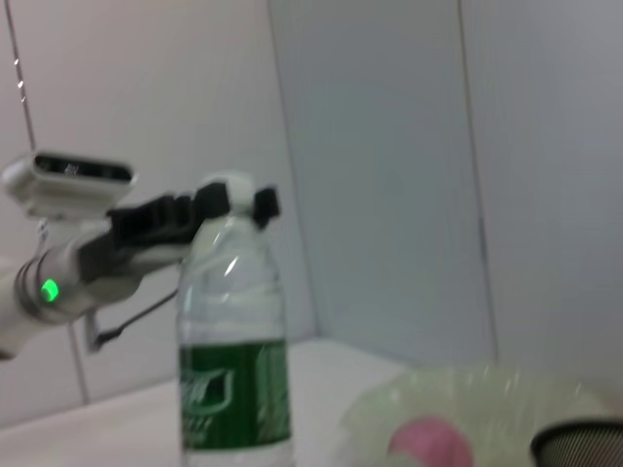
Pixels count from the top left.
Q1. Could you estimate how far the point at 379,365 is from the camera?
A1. 805mm

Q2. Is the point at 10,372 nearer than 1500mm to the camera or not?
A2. Yep

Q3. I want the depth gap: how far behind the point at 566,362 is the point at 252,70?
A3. 355mm

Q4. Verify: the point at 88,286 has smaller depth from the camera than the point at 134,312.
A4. Yep

